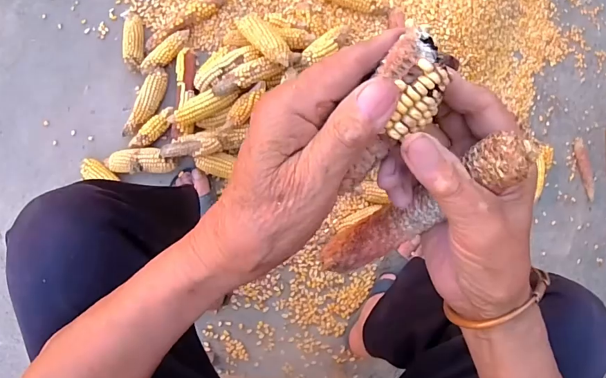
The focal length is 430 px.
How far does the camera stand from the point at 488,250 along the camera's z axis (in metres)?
0.191

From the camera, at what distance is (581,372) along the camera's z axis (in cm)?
29.9

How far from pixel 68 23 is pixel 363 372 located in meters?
0.907

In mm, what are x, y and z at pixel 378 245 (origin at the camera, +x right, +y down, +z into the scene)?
(46, 34, 254)

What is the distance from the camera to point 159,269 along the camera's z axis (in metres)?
0.217

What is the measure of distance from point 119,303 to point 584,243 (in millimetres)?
914

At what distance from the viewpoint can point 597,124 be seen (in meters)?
0.774

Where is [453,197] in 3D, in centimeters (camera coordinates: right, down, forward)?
(6.9, 0.3, 18.9)

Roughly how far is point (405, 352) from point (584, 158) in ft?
1.976

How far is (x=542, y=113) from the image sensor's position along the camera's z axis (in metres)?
0.772

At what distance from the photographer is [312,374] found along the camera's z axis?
0.757 metres

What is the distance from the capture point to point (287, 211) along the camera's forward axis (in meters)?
0.185

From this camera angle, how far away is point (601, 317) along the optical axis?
0.297 m

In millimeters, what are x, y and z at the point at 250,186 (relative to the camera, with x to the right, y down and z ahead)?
(-23, -1, 186)

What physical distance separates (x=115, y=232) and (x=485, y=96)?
0.267 m

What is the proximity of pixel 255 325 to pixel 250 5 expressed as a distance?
58.3 centimetres

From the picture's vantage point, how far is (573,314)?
12.01 inches
